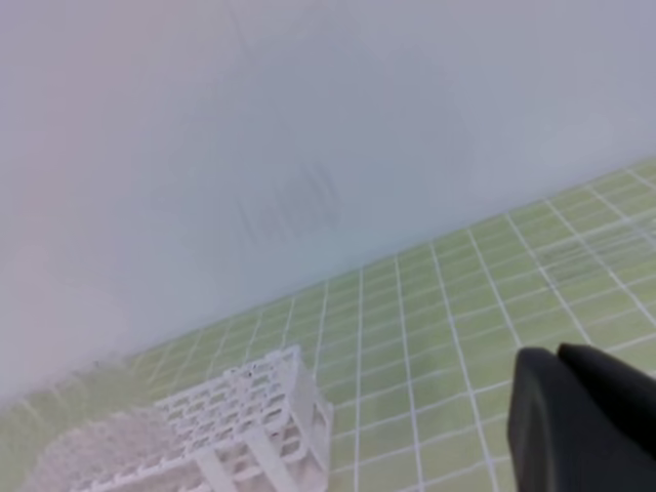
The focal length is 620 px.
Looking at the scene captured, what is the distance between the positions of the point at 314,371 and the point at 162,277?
33.8cm

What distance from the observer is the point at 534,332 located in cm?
50.5

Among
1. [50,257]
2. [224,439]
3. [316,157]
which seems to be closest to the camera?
[224,439]

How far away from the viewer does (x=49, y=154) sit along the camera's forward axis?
0.790m

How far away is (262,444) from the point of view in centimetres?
42.6

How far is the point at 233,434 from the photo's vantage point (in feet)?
1.429

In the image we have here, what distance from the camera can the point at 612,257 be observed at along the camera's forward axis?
1.827 feet

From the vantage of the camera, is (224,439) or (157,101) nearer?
(224,439)

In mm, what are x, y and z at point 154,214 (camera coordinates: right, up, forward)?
(-213, 64, 817)

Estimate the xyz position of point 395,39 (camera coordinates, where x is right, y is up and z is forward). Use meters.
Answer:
(0.088, 0.252, 0.705)

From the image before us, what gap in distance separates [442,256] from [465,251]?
0.028 meters

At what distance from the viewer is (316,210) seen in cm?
80.0

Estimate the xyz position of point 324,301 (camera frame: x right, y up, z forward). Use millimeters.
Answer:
(9, -46, 743)

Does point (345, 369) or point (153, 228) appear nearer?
point (345, 369)

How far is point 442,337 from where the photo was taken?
0.558 m

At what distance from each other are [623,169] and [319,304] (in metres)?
0.382

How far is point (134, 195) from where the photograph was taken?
0.807 meters

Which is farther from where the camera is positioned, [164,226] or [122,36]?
[164,226]

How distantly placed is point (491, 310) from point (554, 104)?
299mm

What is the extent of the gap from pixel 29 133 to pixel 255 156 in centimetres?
28.2

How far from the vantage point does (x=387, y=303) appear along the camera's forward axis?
0.666 m

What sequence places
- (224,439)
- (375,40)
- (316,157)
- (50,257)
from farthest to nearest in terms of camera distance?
(50,257)
(316,157)
(375,40)
(224,439)

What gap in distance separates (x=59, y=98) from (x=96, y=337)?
33.6 centimetres
